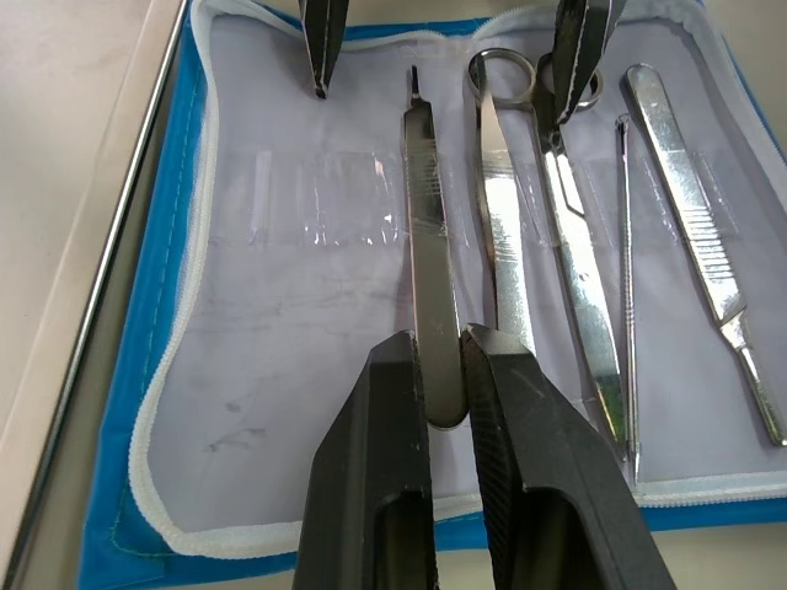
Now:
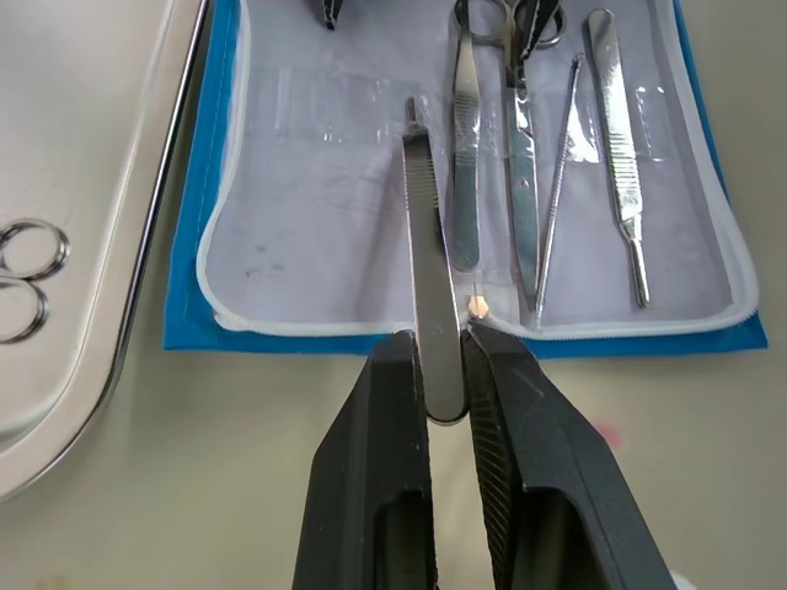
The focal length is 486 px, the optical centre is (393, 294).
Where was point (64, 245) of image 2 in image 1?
out of view
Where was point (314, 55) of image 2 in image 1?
[301, 131]
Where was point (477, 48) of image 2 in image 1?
[501, 113]
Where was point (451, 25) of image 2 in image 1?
[466, 89]
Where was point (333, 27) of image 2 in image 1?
[325, 96]
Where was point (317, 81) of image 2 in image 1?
[307, 162]
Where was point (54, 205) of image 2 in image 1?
out of view
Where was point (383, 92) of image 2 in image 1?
[391, 172]
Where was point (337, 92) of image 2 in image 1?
[333, 174]
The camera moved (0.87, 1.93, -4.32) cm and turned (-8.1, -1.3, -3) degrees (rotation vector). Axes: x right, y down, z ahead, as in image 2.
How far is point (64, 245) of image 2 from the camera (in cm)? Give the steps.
Match in image 1: out of view, so can't triangulate
Depth by eye: about 16.7 cm
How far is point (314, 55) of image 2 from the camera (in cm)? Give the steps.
Match in image 1: (301, 131)
Lens distortion: small
Without the rotation = (301, 131) rotated by (8.1, 1.3, 3) degrees = (318, 46)
Disparity in y = 46 - 55 = -9 px, too small to triangulate
Depth by eye: about 17.8 cm
